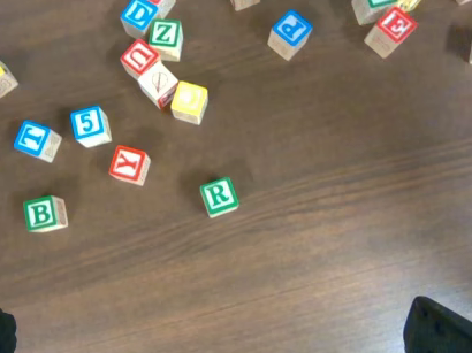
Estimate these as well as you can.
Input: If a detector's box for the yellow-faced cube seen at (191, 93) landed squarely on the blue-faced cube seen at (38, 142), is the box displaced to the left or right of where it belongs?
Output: left
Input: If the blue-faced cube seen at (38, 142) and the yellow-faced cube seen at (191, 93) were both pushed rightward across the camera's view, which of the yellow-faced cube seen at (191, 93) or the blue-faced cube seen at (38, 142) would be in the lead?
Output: the yellow-faced cube
